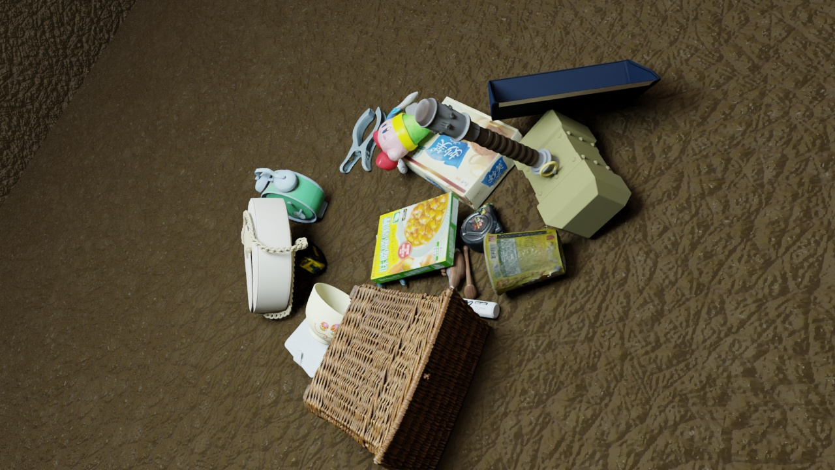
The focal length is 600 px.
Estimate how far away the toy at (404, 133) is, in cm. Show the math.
Endpoints: (417, 93), (375, 164)
Real size: about 15.4 cm
Apparent size = sqrt((417 - 375)^2 + (164 - 93)^2) = 82 px
Depth = focal length * real size / apparent size = 600 * 15.4 / 82 = 112.7 cm
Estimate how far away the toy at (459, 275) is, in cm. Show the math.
Endpoints: (463, 246), (474, 299)
Real size: about 9.0 cm
Apparent size = sqrt((474 - 463)^2 + (299 - 246)^2) = 54 px
Depth = focal length * real size / apparent size = 600 * 9.0 / 54 = 100.0 cm
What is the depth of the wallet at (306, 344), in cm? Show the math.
Endpoints: (290, 335), (319, 366)
Real size: about 7.7 cm
Apparent size = sqrt((319 - 290)^2 + (366 - 335)^2) = 42 px
Depth = focal length * real size / apparent size = 600 * 7.7 / 42 = 110.0 cm
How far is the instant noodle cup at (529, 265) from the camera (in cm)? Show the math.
Endpoints: (486, 266), (562, 250)
Real size: about 11.8 cm
Apparent size = sqrt((562 - 486)^2 + (266 - 250)^2) = 78 px
Depth = focal length * real size / apparent size = 600 * 11.8 / 78 = 90.8 cm
